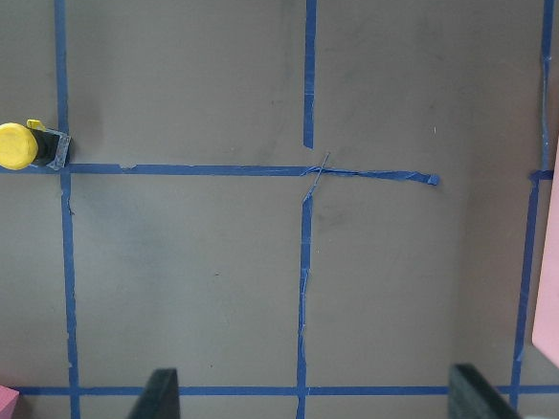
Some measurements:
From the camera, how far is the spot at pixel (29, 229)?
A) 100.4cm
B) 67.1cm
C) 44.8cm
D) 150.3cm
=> C) 44.8cm
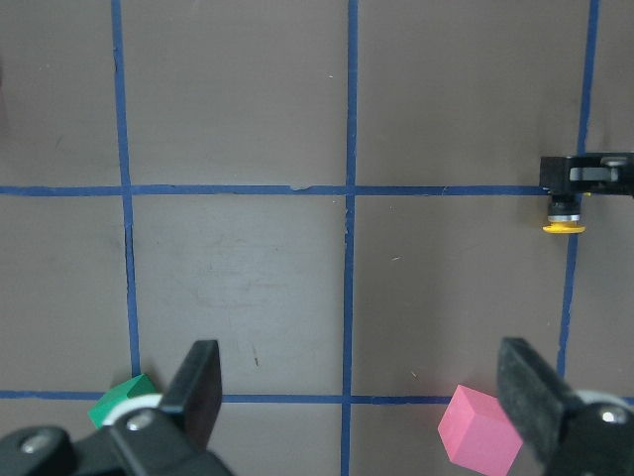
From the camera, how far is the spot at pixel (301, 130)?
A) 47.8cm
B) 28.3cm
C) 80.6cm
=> A) 47.8cm
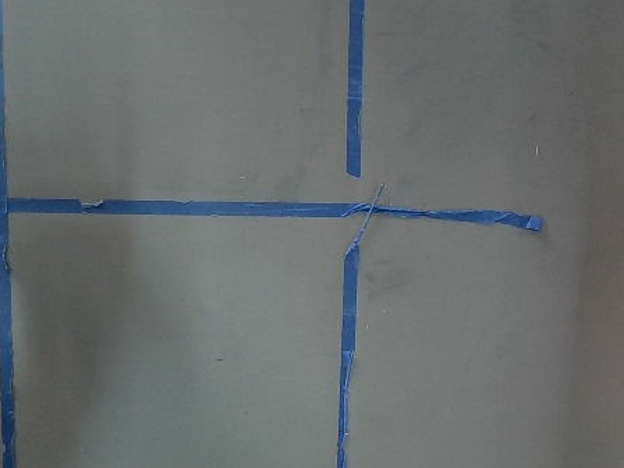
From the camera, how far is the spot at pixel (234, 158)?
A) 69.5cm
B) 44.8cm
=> B) 44.8cm
